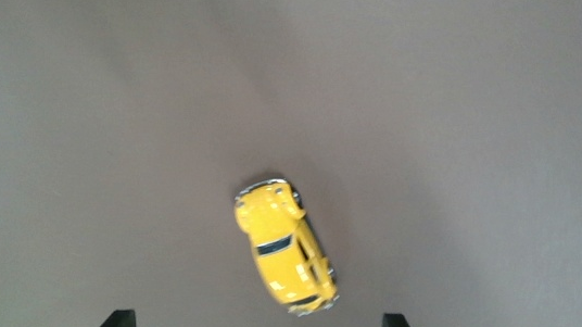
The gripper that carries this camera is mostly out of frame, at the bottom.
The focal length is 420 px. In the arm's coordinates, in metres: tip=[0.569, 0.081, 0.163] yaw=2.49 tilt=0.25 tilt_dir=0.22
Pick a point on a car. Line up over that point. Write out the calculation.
Car: at (299, 275)
Where the gripper would land: (308, 184)
Offset right in the image ~ -0.004 m
Offset up in the image ~ -0.058 m
Image right, in the arm's axes = (cos(yaw), sin(yaw)) = (cos(2.49), sin(2.49)) = (-0.795, 0.606)
Image up, in the arm's axes = (-sin(yaw), cos(yaw)) = (-0.606, -0.795)
Move = offset right * image right + offset up * image up = -0.004 * (-0.795, 0.606) + (-0.058) * (-0.606, -0.795) = (0.038, 0.044) m
New position = tip + move = (0.569, 0.081) + (0.038, 0.044) = (0.607, 0.125) m
Distance to move = sqrt(0.038**2 + 0.044**2) = 0.058 m
Lined up already (within 0.02 m)? 0.058 >= 0.02, so no
